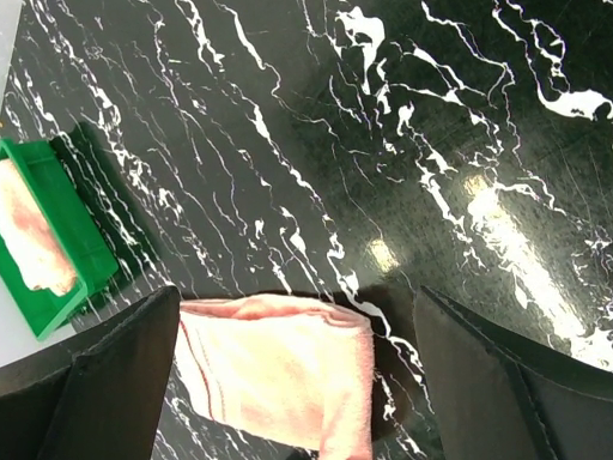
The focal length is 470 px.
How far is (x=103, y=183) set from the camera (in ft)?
2.037

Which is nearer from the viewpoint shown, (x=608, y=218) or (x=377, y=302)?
(x=608, y=218)

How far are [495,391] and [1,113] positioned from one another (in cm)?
87.8

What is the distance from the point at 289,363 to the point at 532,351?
0.403m

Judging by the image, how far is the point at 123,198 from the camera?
599 millimetres

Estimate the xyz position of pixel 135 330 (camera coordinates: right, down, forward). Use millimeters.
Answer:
(-40, 23, 108)

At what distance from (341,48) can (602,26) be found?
0.158 m

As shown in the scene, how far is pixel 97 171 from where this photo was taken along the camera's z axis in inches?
24.34

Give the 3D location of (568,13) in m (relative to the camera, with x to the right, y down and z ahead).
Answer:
(0.135, -0.111, 0.242)

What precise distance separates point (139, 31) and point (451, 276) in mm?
375

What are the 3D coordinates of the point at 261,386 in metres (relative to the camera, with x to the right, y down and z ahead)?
(-0.050, 0.175, 0.521)

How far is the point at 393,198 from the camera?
1.138ft

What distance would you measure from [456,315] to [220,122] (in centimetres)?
36.2

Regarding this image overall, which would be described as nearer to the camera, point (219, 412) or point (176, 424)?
point (219, 412)

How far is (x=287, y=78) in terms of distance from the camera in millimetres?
369

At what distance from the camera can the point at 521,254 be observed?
0.991ft

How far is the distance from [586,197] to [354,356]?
0.218 metres

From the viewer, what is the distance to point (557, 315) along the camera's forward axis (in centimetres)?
30.2

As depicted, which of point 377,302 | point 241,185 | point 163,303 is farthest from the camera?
point 241,185

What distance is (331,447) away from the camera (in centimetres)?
41.1

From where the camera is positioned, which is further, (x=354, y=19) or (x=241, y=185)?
(x=241, y=185)

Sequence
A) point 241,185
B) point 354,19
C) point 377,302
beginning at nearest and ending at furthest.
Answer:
1. point 354,19
2. point 377,302
3. point 241,185

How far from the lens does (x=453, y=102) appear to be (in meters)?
0.295
